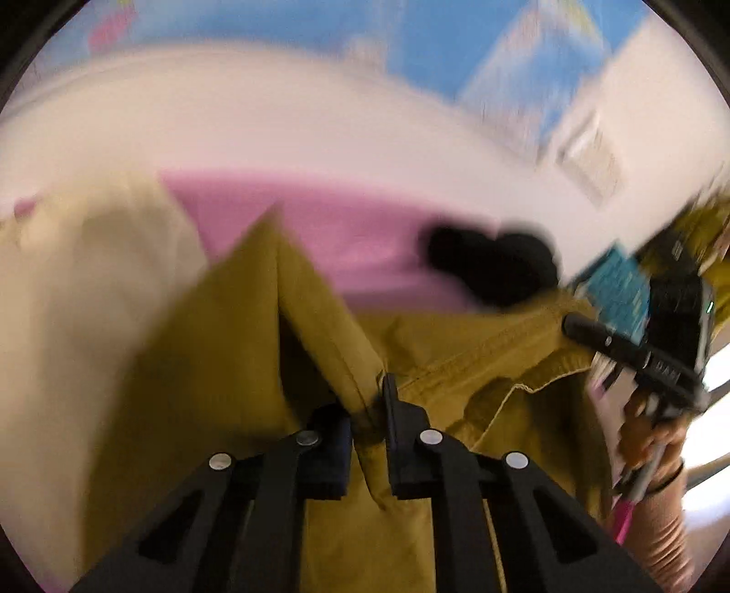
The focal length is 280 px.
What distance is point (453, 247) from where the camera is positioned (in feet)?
0.969

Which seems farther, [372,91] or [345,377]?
[372,91]

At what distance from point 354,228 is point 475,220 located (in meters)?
0.151

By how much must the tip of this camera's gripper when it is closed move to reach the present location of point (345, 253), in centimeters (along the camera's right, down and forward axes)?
(-2.0, -9.3, 14.0)

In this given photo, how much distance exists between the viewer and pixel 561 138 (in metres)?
0.206

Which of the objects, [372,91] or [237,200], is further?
[237,200]

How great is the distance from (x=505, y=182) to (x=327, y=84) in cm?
21.4

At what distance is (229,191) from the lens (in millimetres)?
181

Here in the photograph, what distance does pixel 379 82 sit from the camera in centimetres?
14.2

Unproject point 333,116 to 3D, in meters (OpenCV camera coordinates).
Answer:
(-0.022, -0.137, 0.160)

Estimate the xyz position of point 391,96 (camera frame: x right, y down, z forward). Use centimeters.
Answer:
(1.8, -15.3, 15.4)

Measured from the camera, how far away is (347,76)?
0.134 meters

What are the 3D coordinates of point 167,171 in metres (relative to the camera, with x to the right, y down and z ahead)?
(-0.144, -0.104, 0.147)

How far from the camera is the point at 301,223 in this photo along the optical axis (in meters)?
0.230

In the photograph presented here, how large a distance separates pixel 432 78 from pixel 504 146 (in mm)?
110

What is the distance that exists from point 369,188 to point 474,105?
119mm

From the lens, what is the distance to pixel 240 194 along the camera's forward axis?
186 mm

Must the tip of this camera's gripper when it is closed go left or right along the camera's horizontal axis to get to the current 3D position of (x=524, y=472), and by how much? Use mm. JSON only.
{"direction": "right", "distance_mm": 43}

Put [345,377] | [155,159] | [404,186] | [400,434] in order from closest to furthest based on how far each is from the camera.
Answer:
[400,434]
[345,377]
[155,159]
[404,186]

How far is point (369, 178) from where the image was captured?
0.219m

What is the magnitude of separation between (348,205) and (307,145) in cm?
7.0

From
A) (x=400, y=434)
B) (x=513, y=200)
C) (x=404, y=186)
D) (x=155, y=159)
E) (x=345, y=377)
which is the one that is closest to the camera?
(x=400, y=434)

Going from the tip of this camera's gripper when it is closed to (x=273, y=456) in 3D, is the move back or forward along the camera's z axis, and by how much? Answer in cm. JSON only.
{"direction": "back", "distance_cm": 6.2}

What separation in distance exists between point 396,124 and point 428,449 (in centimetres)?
21.0

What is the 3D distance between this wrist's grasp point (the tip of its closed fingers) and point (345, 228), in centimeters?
16.8

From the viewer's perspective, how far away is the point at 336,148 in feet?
0.604

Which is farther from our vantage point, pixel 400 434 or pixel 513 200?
pixel 513 200
